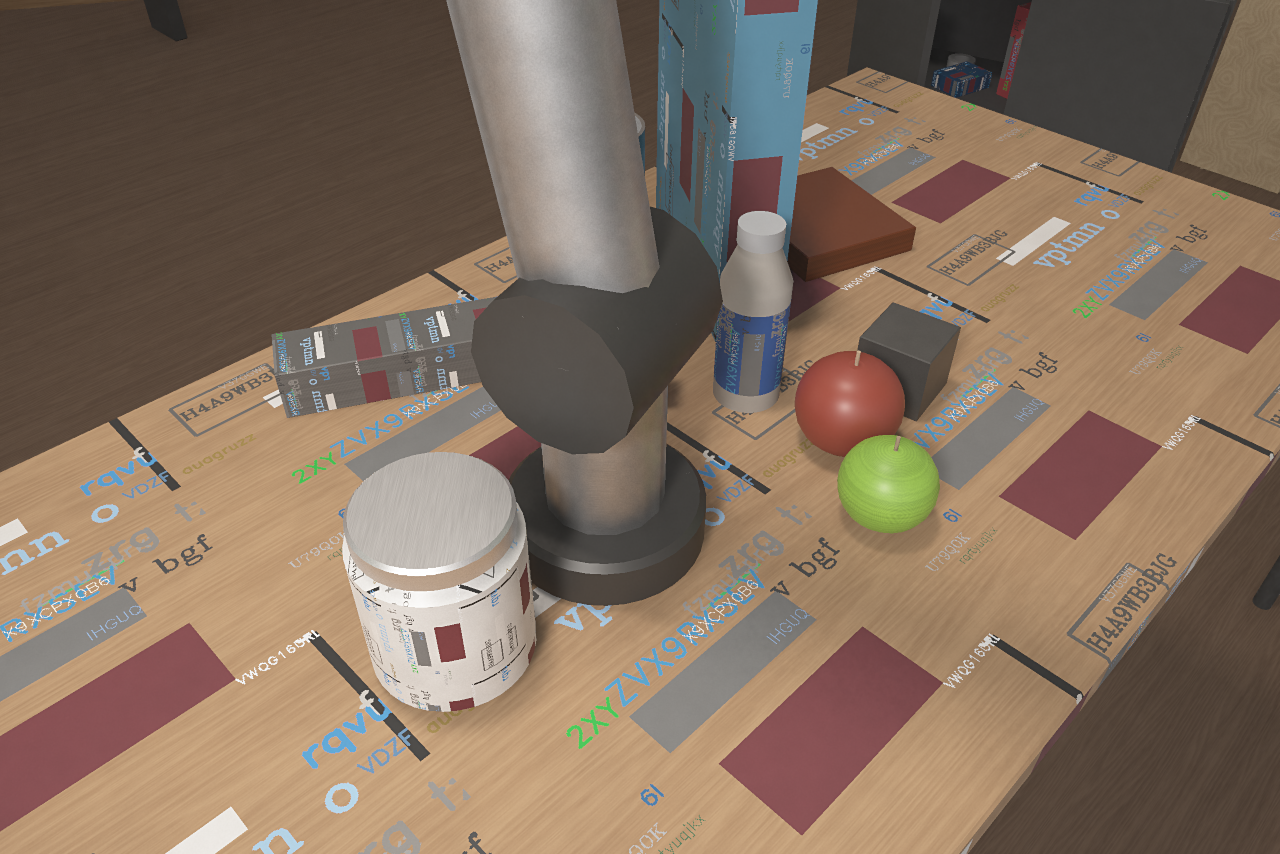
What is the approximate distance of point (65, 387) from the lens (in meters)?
2.042

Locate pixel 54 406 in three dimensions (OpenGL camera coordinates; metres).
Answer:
(-1.141, 0.040, -1.998)

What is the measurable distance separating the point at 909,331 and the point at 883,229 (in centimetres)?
18.5

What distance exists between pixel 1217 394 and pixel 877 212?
0.981 feet

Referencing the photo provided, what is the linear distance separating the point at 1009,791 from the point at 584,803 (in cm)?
20.9

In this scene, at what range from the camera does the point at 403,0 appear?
3.710m

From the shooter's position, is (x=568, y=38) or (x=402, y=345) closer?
(x=568, y=38)

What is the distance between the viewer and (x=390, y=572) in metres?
0.460

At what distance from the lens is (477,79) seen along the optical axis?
16.81 inches

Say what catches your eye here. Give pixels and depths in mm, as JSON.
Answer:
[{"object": "block", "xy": [913, 353], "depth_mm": 678}]

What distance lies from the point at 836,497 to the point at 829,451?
0.101 ft

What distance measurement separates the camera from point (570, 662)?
0.554 metres

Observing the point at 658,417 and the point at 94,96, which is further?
the point at 94,96

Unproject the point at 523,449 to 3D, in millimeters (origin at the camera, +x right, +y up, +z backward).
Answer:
(-77, -15, -681)

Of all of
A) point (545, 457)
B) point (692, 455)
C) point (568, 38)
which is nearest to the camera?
point (568, 38)

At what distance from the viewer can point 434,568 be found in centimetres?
46.0

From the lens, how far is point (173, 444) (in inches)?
26.90

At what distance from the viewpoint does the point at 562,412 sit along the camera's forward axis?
0.501 metres
